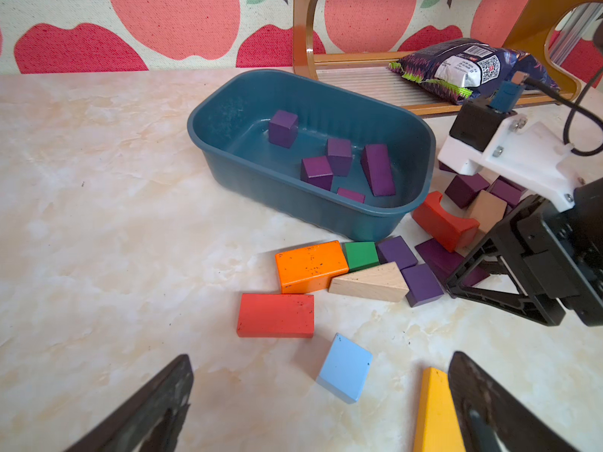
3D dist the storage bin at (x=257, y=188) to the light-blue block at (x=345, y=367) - 16.7 centimetres
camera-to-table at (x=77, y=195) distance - 28.0 centimetres
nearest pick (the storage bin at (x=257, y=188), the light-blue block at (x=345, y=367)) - the light-blue block
